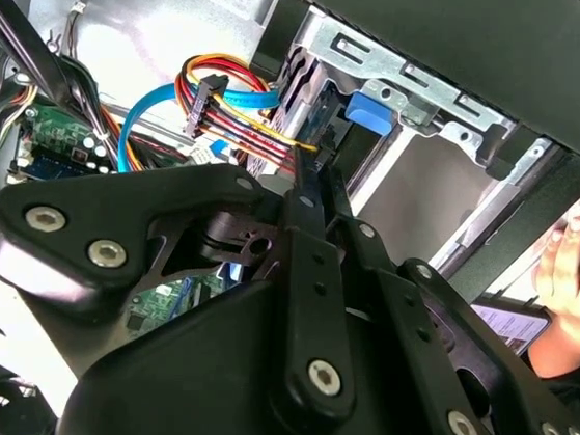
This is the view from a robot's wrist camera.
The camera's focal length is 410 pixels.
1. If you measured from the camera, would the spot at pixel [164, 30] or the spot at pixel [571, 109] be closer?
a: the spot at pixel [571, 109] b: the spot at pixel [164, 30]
a: the spot at pixel [571, 109]
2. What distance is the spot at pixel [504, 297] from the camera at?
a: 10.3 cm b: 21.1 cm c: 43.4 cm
c: 43.4 cm
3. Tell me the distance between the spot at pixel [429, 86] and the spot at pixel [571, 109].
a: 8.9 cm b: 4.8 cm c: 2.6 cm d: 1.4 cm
b: 4.8 cm
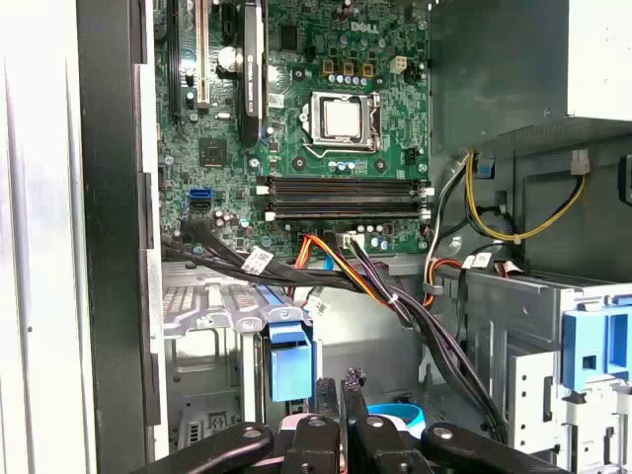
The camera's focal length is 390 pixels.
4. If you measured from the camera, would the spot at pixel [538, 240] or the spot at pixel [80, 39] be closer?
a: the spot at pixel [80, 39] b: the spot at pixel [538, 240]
a: the spot at pixel [80, 39]
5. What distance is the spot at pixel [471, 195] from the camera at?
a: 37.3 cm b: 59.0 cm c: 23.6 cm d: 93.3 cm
a: 37.3 cm
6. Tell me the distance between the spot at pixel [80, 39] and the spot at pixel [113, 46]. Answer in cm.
1.0 cm.
